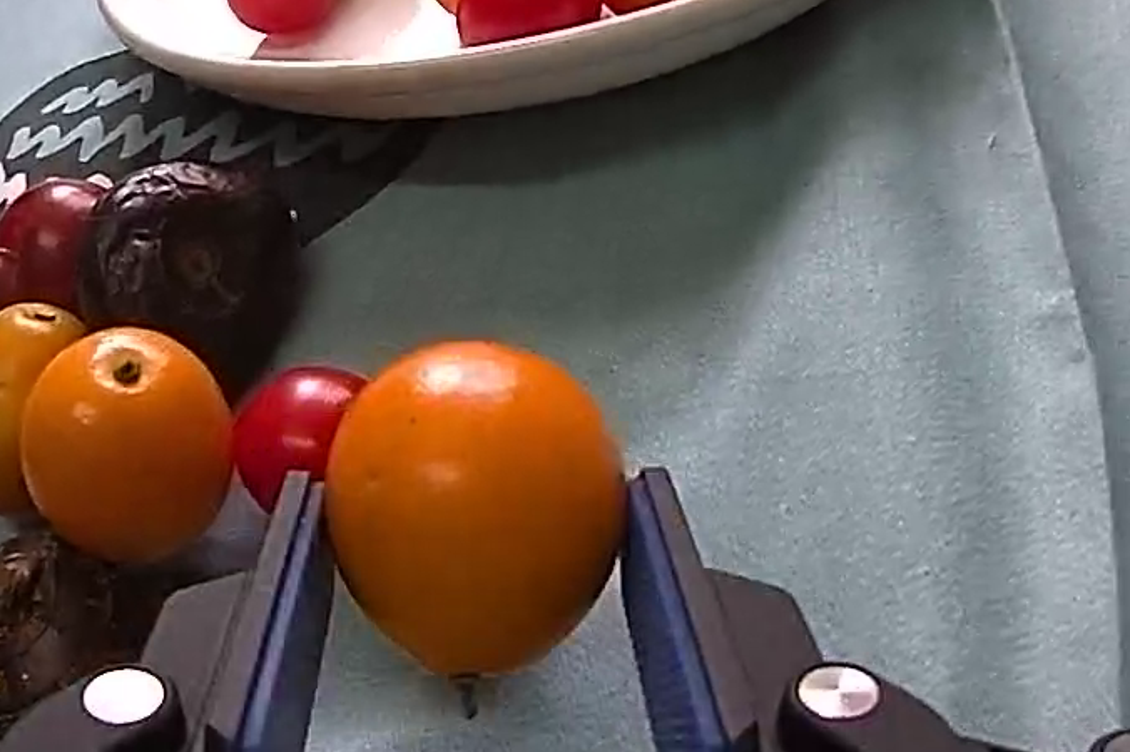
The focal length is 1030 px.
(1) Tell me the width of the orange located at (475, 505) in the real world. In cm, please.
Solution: 3.4 cm
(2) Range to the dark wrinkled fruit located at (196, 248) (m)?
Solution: 0.191 m
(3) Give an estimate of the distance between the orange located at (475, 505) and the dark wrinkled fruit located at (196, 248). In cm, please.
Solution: 10.4 cm
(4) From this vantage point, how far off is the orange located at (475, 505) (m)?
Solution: 0.107 m
